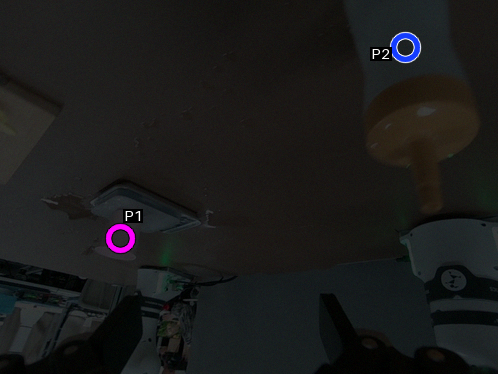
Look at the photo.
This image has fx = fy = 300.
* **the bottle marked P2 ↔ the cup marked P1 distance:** 21.1 inches
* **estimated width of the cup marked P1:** 2.5 inches
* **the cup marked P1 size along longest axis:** 3.9 inches
